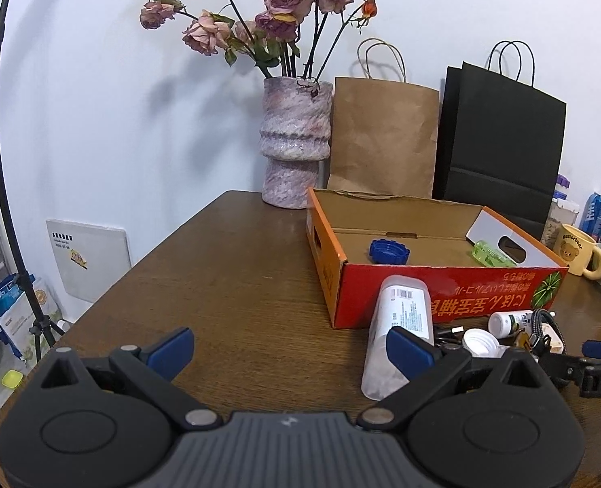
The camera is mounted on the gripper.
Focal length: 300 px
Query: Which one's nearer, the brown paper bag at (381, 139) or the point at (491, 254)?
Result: point at (491, 254)
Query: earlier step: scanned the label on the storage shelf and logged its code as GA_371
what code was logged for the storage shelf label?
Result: the code logged for the shelf label was GA_371.
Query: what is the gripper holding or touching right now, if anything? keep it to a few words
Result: nothing, it looks empty
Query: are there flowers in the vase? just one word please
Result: yes
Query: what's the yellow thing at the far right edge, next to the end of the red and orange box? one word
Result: mug
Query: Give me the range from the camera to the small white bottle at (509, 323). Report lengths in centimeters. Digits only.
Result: 24.6
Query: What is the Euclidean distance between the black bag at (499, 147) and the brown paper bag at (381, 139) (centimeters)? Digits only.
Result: 22.9
